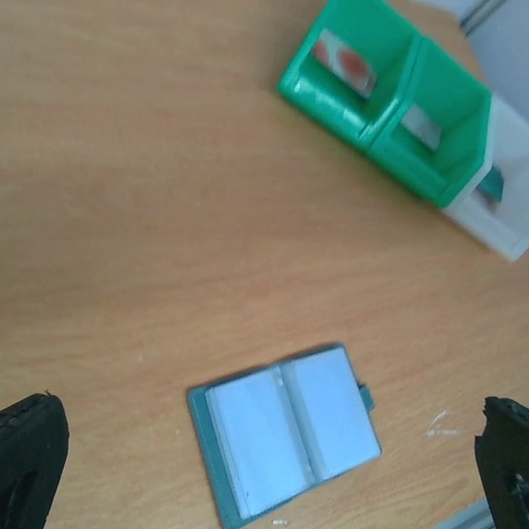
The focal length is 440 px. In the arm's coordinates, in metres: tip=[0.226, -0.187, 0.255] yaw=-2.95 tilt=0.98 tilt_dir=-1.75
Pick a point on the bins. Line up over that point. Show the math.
Bins: at (322, 99)
Spot straight below the gripper: (98, 449)
Offset right in the picture: about 0.161 m
Offset up in the picture: about 0.348 m
Picture right, in the arm's axes = (cos(yaw), sin(yaw)) = (cos(-2.95), sin(-2.95)) = (-0.982, -0.190)
Picture up, in the arm's axes = (-sin(yaw), cos(yaw)) = (0.190, -0.982)
Move = offset right * picture right + offset up * picture up = 0.161 * (-0.982, -0.190) + 0.348 * (0.190, -0.982) = (-0.092, -0.372) m
Goal = tip + move = (0.226, -0.187) + (-0.092, -0.372) = (0.134, -0.559) m
Length of the move = sqrt((-0.092)^2 + (-0.372)^2) = 0.383 m
Lined up to begin with (within 0.02 m)? 0.383 >= 0.02, so no
